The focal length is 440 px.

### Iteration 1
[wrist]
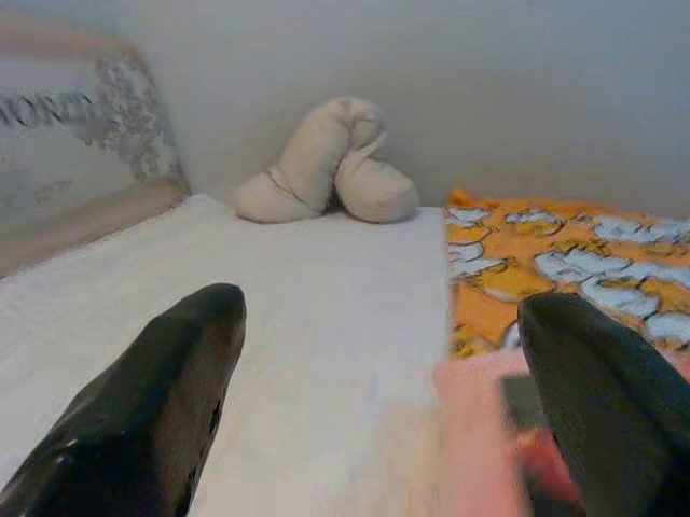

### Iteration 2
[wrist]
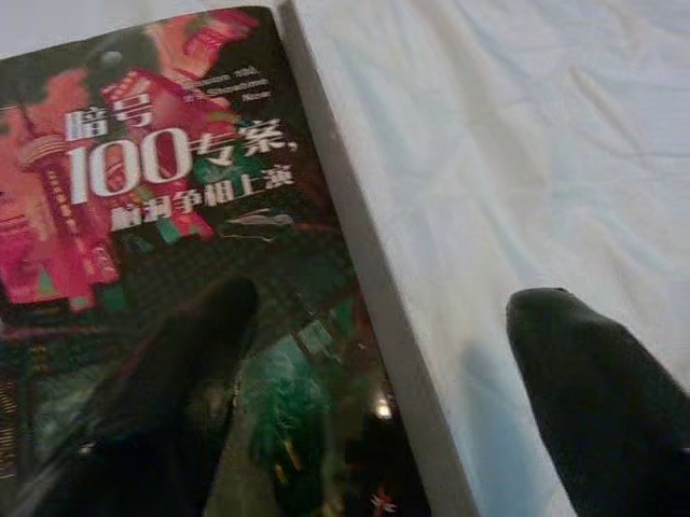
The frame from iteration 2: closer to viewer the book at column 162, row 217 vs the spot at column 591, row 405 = spot at column 591, row 405
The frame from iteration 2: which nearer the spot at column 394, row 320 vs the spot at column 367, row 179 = spot at column 394, row 320
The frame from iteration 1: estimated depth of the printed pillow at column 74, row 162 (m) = 0.960
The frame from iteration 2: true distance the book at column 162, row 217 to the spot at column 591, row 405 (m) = 0.134
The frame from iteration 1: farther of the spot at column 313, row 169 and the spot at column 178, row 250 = spot at column 313, row 169
